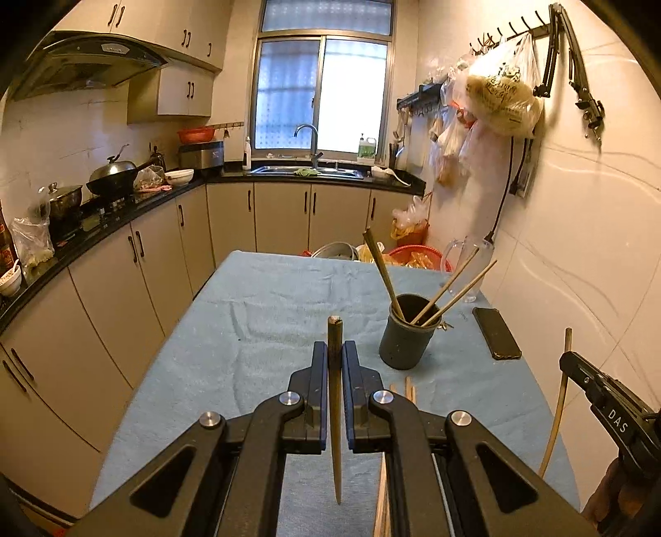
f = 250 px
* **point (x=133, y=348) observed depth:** 89 cm
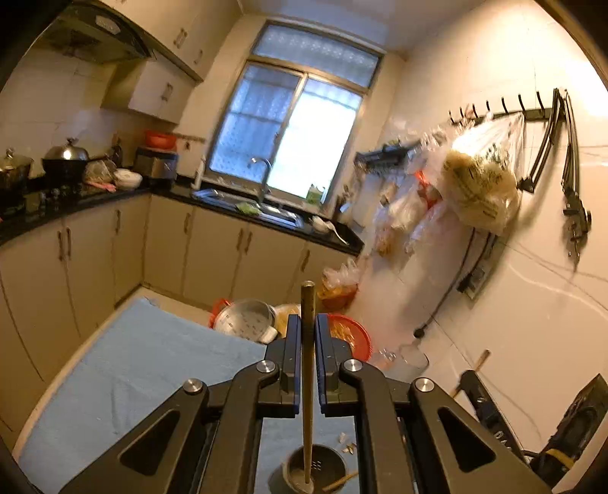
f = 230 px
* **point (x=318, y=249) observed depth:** 141 cm
